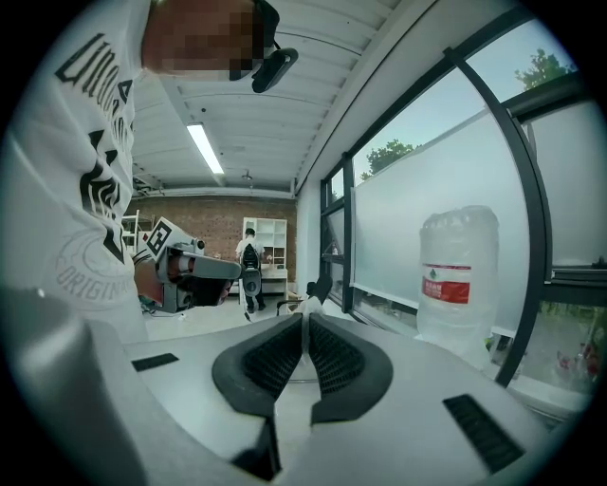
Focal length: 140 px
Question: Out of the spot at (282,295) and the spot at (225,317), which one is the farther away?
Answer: My answer is the spot at (282,295).

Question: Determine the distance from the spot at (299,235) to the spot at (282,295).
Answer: 1.48 meters or so.

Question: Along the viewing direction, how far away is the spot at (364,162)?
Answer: Somewhere near 1.59 meters.

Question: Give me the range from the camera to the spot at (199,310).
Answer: I'd estimate 2.24 meters.

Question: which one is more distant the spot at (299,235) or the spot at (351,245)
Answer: The spot at (299,235) lies farther out.

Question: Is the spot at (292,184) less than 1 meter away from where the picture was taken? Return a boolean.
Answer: False

